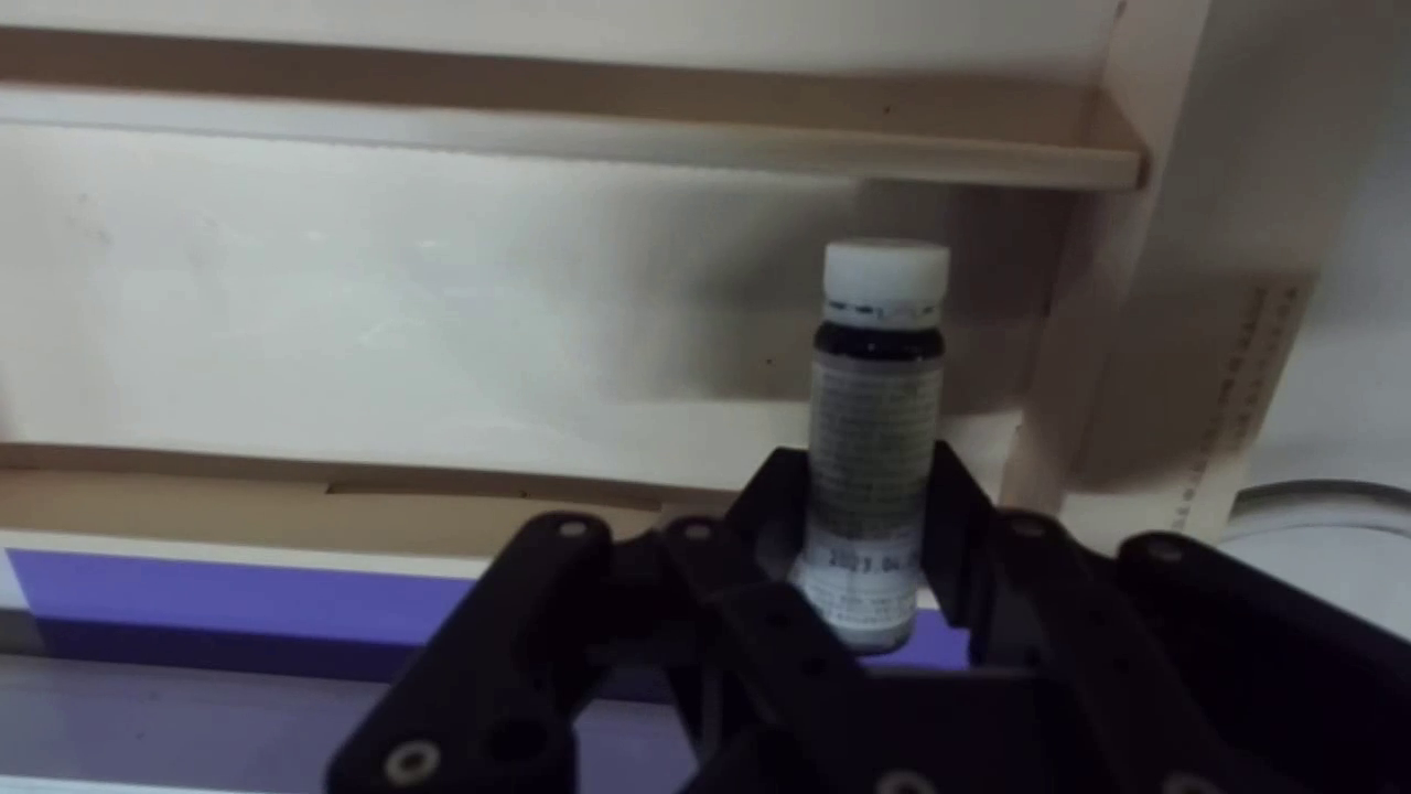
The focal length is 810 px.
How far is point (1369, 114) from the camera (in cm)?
13.5
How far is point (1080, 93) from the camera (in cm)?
15.8
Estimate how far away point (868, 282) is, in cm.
14.2
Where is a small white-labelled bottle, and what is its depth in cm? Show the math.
Location: (878, 440)
Edge pixels: (809, 439), (932, 452)
Size in pixels = sqrt((932 - 809)^2 + (452 - 439)^2) = 124 px
Actual size: about 2.3 cm
Distance = focal length * actual size / size in pixels = 810 * 2.3 / 124 = 15.0 cm
